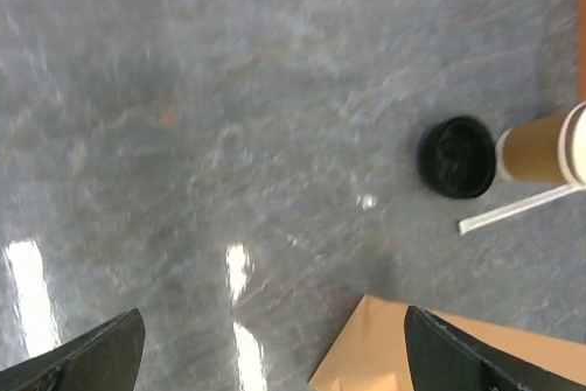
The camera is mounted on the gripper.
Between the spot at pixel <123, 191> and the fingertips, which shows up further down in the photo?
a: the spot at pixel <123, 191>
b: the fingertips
b
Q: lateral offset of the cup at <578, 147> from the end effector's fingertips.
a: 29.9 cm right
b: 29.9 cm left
a
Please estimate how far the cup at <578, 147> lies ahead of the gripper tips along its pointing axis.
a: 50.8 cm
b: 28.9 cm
b
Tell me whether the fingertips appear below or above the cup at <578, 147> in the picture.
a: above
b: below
b
